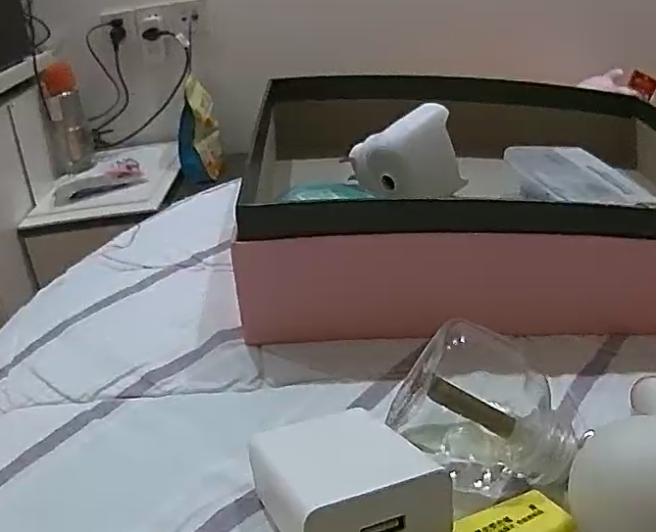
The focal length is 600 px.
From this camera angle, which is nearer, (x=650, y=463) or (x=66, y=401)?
(x=650, y=463)

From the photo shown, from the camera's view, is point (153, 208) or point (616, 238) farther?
point (153, 208)

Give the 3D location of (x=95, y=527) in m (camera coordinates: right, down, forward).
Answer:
(-0.068, 0.073, 0.153)

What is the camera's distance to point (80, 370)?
0.218m

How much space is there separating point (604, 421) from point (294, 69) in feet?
4.115

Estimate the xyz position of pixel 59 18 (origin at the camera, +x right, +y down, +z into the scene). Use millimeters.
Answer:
(-598, -614, 1229)

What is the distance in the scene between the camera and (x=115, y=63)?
4.220 feet

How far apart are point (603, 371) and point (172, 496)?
16.4 cm

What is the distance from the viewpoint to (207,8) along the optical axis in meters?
1.250

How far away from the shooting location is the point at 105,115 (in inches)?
52.91

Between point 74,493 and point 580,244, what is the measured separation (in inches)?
7.81

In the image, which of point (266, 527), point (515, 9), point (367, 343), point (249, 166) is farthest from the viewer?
point (515, 9)

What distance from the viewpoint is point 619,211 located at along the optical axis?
21.3 cm

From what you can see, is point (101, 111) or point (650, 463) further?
point (101, 111)

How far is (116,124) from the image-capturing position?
53.45 inches

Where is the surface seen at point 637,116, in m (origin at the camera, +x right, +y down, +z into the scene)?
(0.229, -0.126, 0.407)

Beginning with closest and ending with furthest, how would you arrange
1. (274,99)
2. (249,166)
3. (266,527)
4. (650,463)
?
(650,463), (266,527), (249,166), (274,99)

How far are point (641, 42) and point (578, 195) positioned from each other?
51.10 inches

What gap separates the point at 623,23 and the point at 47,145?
133.4 centimetres

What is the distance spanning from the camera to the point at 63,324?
0.247 metres

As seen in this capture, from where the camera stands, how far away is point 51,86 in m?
1.177

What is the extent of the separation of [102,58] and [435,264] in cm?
129.2

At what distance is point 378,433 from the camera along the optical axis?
155mm
